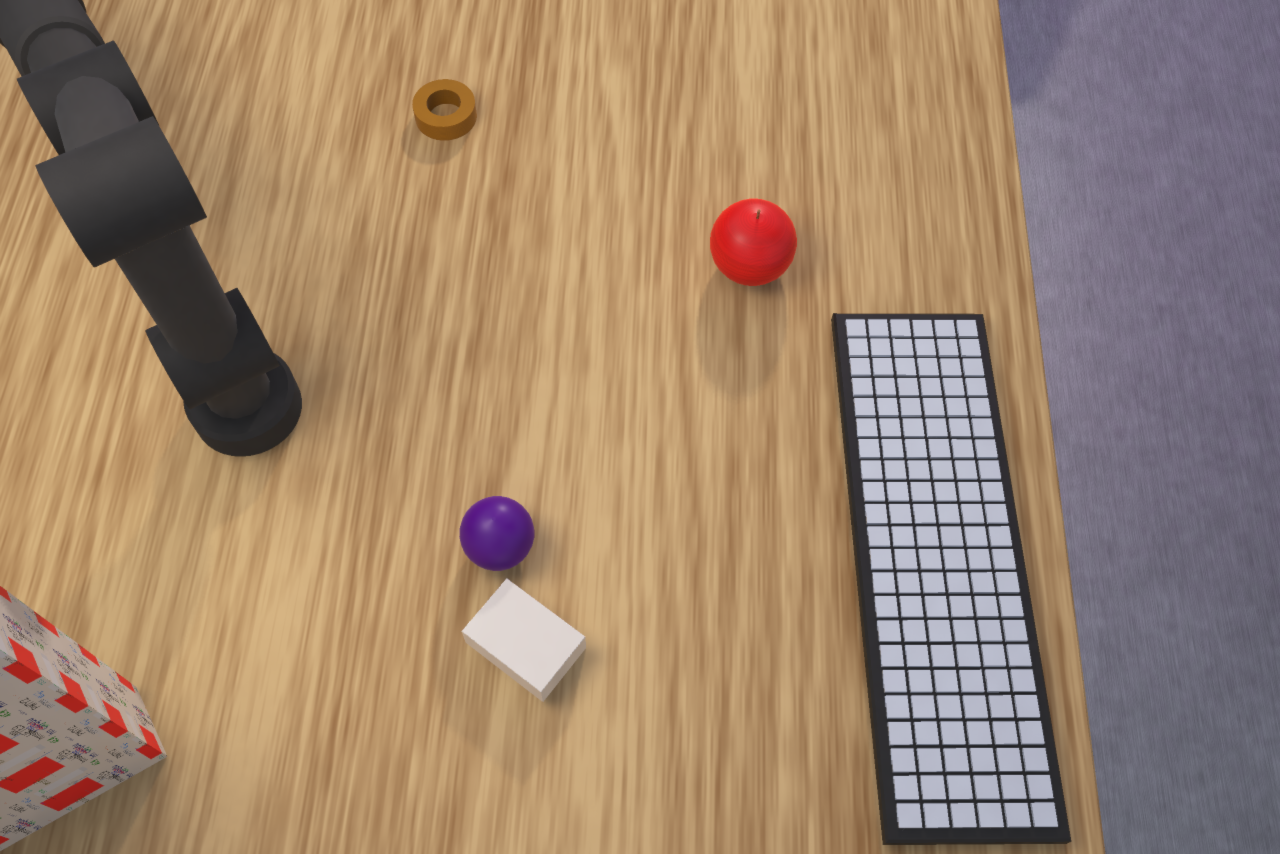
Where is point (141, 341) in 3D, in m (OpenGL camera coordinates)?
(-0.422, 0.072, -1.009)

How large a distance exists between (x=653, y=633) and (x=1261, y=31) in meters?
2.13

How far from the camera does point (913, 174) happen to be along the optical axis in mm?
1110

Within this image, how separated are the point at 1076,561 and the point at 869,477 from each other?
1036mm

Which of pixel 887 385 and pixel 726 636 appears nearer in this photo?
pixel 726 636

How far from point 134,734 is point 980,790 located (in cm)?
58.1

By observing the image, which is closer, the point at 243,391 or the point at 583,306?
the point at 243,391

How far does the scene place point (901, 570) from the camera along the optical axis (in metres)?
0.92

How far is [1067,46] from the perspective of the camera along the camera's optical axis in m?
2.34

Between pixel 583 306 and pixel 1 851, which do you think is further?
pixel 583 306

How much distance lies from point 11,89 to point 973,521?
3.169 feet

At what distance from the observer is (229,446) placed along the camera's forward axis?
3.091 ft

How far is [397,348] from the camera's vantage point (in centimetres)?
101.2

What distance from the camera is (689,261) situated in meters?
1.06

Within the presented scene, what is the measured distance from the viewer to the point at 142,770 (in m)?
0.85

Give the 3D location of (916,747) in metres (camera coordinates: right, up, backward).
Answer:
(0.198, -0.230, -0.854)

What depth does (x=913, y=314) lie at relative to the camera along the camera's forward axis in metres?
1.02
